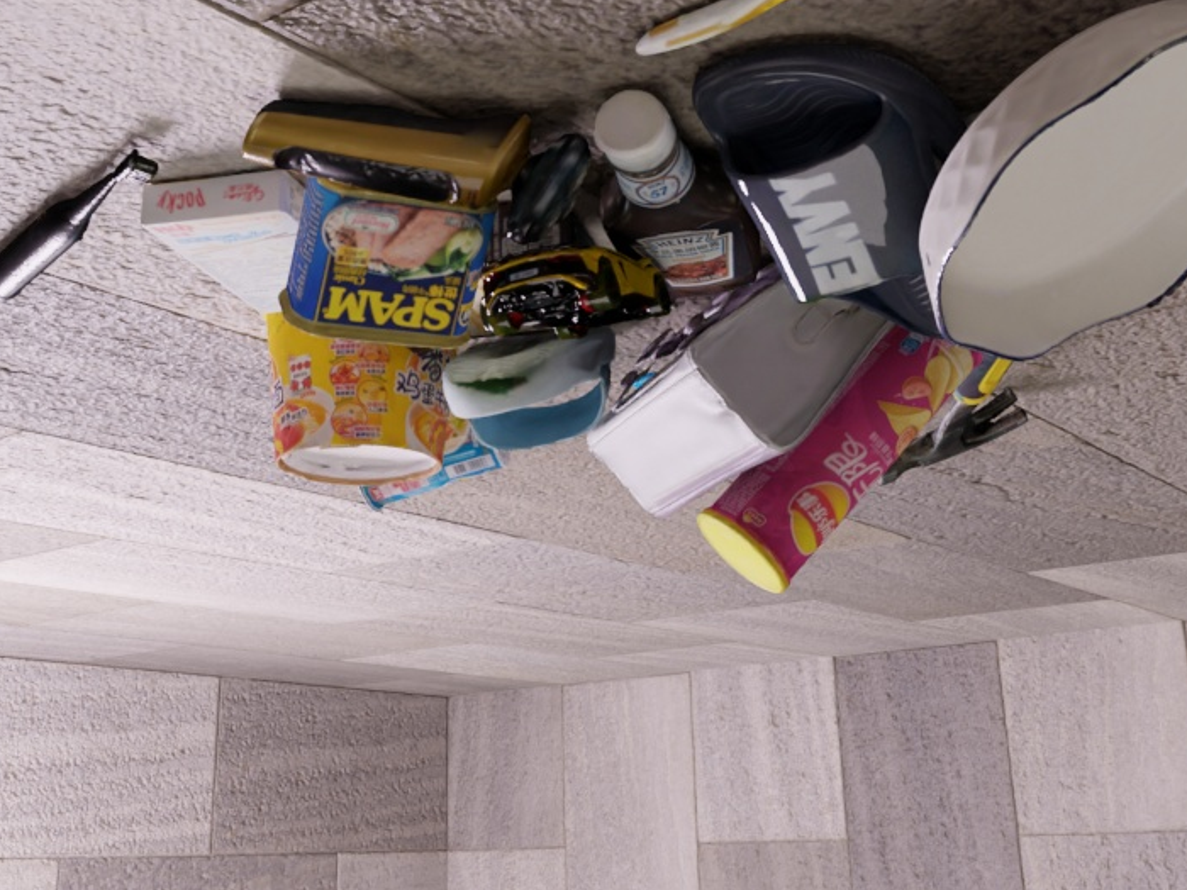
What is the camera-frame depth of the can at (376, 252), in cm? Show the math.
Edge pixels: (296, 233), (485, 265)
Physical size across the line of sight ≈ 10.1 cm
Size in pixels = √((485 − 296)² + (265 − 233)²) = 192 px
Focal length ≈ 1560 px
Depth = focal length × physical size / size in pixels = 1560 × 10.1 / 192 = 82.1 cm
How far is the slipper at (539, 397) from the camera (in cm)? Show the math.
Edge pixels: (443, 391), (610, 372)
Physical size across the line of sight ≈ 11.0 cm
Size in pixels = √((610 − 443)² + (391 − 372)²) = 168 px
Depth = focal length × physical size / size in pixels = 1560 × 11.0 / 168 = 102.1 cm
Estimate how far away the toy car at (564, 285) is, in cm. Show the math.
Edge pixels: (480, 294), (668, 287)
Physical size across the line of sight ≈ 10.1 cm
Size in pixels = √((668 − 480)² + (294 − 287)²) = 188 px
Depth = focal length × physical size / size in pixels = 1560 × 10.1 / 188 = 83.8 cm
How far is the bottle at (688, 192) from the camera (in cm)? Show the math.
Edge pixels: (602, 102), (746, 281)
Physical size across the line of sight ≈ 12.3 cm
Size in pixels = √((746 − 602)² + (281 − 102)²) = 230 px
Depth = focal length × physical size / size in pixels = 1560 × 12.3 / 230 = 83.4 cm
